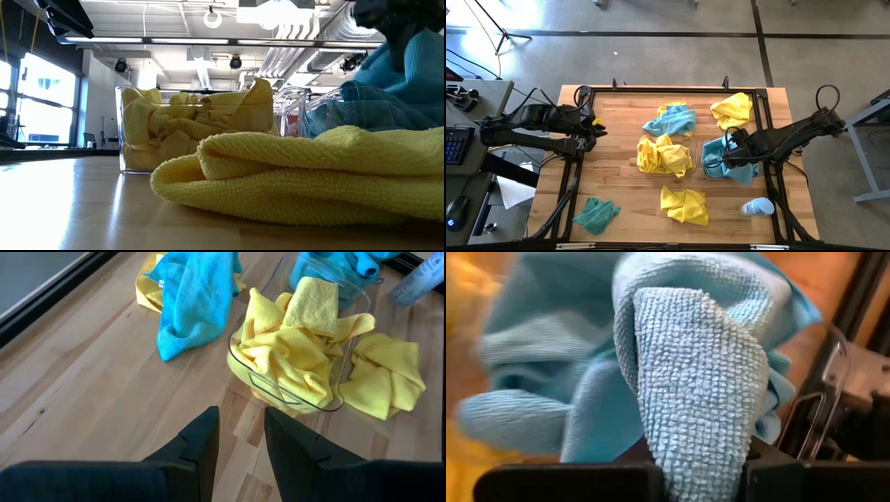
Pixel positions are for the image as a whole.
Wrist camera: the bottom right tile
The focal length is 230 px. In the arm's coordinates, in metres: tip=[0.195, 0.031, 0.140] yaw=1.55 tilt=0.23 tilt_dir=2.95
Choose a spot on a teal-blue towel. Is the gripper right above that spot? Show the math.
Teal-blue towel: at (688, 384)
Spot straight below the gripper: (694, 415)
Gap right in the image ≈ -0.007 m
Gap up in the image ≈ 0.022 m
Image right, in the arm's axes = (cos(yaw), sin(yaw)) = (cos(1.55), sin(1.55)) = (0.021, 1.000)
Image up, in the arm's axes = (-sin(yaw), cos(yaw)) = (-1.000, 0.021)
Move = gap right × image right + gap up × image up = -0.007 × (0.021, 1.000) + 0.022 × (-1.000, 0.021) = (-0.022, -0.007) m
Goal = tip + move = (0.195, 0.031) + (-0.022, -0.007) = (0.173, 0.024) m
Distance to move = √((-0.022)² + (-0.007)²) = 0.023 m
Lined up (within 0.02 m)? 0.023 ≥ 0.02, so no
